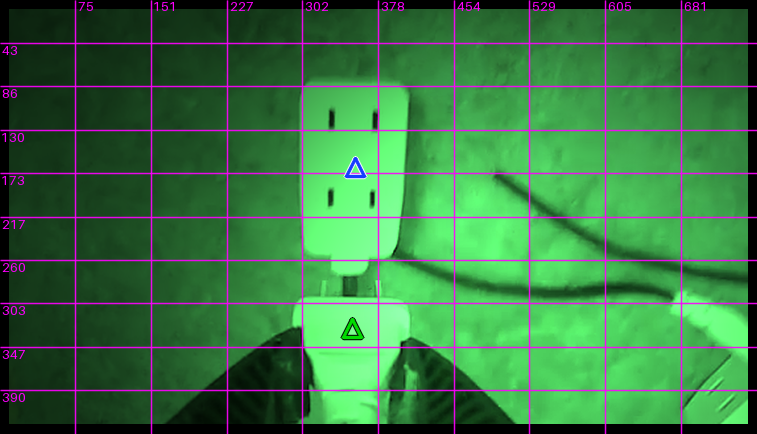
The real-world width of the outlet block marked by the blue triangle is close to 2.9 centimeters.
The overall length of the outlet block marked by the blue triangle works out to 5.6 centimeters.
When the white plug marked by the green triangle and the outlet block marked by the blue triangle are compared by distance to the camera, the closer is the white plug.
